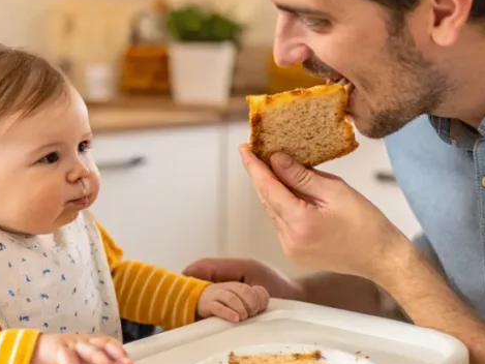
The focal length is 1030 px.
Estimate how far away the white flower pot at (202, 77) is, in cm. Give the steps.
Endpoints: (169, 71), (233, 71)
Real size ≈ 20.6 cm
Size in the image = 233 - 169 = 64 px
Depth = focal length * real size / size in the image = 1030 * 20.6 / 64 = 331.5 cm
